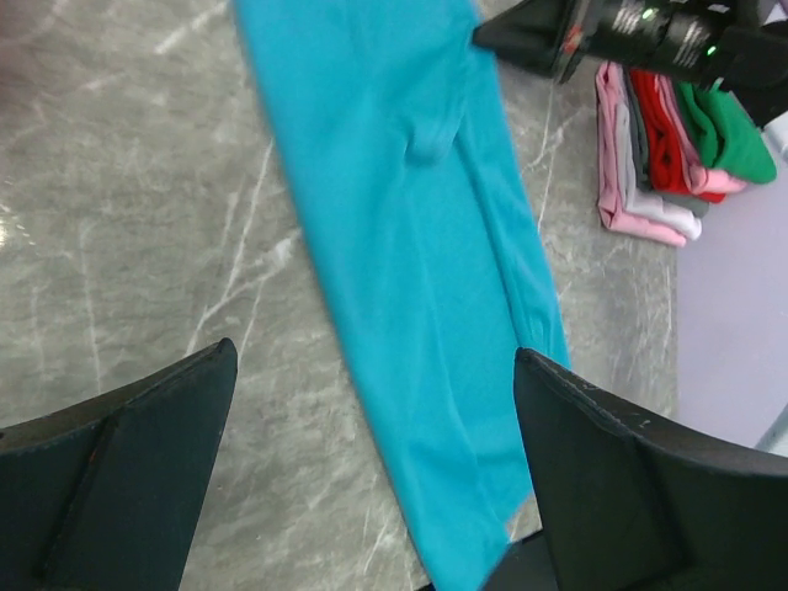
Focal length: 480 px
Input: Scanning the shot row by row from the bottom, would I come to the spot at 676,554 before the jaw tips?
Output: yes
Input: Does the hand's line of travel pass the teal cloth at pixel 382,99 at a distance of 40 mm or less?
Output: no
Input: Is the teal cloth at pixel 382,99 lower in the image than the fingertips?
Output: no
